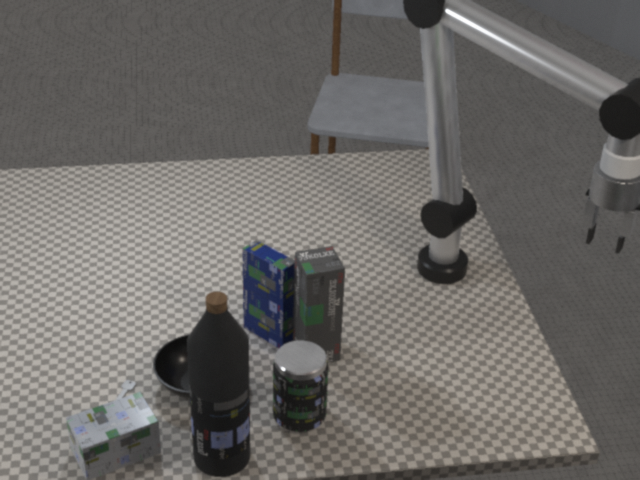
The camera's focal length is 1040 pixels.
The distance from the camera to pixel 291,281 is 5.7ft.
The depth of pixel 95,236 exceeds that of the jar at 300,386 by 1.6ft.
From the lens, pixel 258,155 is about 13.6ft away.
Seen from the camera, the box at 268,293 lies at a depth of 5.8ft.
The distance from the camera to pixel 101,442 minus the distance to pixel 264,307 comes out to -0.9ft.
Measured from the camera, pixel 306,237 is 6.9ft away.
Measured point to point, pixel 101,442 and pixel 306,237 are 2.3ft apart.
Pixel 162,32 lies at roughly 16.6ft from the camera.
